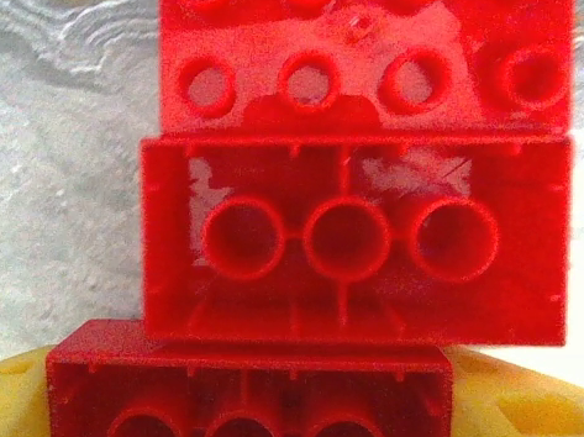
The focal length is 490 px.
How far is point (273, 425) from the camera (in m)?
0.074
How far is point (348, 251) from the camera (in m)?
0.077
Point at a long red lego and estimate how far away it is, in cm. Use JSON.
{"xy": [148, 412], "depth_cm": 7.5}
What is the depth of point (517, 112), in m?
0.072
